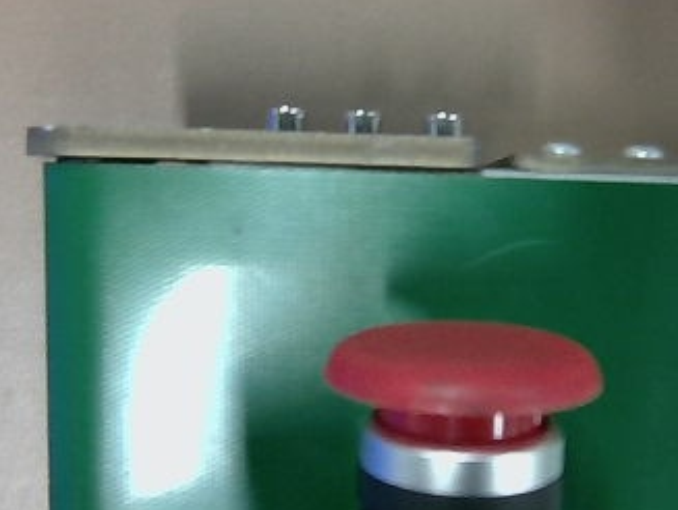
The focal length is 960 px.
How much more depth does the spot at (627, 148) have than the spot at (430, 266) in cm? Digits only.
6
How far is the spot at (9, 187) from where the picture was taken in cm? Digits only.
24
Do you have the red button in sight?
yes
